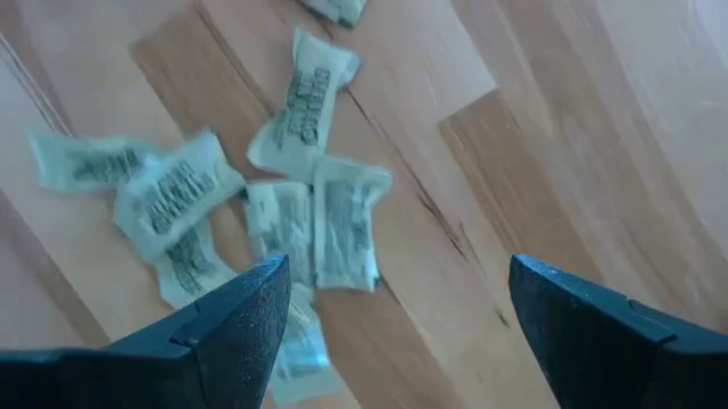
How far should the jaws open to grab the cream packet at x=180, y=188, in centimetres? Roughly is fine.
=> 3 centimetres
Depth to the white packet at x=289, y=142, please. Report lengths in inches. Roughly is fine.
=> 6 inches
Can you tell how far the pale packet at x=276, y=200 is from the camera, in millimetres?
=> 170 millimetres
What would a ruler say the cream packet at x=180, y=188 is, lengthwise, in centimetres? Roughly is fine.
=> 6 centimetres
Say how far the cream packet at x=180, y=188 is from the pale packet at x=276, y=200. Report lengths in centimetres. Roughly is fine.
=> 4 centimetres
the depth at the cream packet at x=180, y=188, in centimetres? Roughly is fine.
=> 16 centimetres
